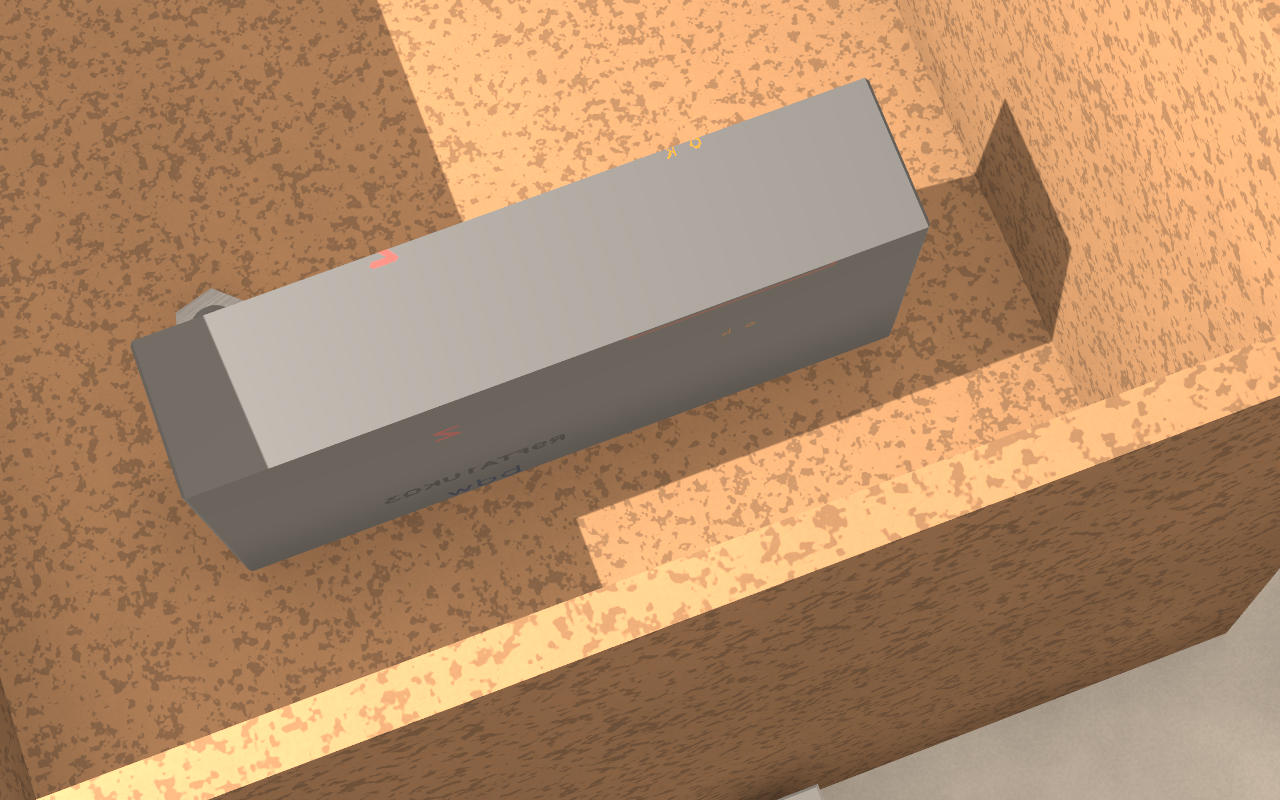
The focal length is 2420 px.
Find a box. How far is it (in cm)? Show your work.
Location: (537, 327)
Endpoints: (170, 463), (917, 194)
Apparent span = √((917 - 170)² + (463 - 194)²) = 794 px
Actual span ≈ 17.6 cm
Distance from the camera = focal length × actual span / apparent span = 2420 × 17.6 / 794 = 53.6 cm
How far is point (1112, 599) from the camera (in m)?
0.503
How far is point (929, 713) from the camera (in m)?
0.549
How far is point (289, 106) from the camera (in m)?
0.655
